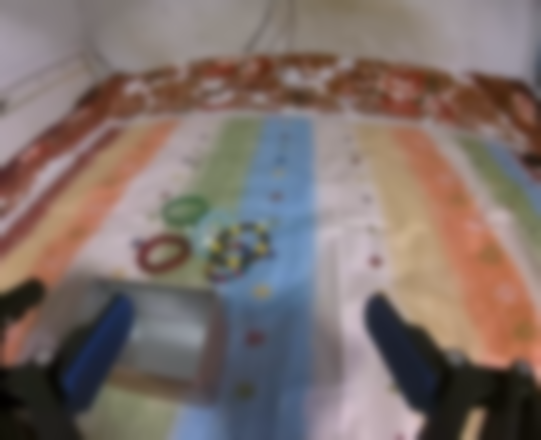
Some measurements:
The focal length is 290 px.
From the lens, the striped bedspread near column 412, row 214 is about 40.7cm away.
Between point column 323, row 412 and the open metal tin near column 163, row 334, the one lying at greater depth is the open metal tin near column 163, row 334.
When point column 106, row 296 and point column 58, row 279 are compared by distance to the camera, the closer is point column 106, row 296.
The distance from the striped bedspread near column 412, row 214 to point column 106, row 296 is 43.7cm.
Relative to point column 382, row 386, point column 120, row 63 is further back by 86.0cm.
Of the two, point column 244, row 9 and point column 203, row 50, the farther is point column 203, row 50.
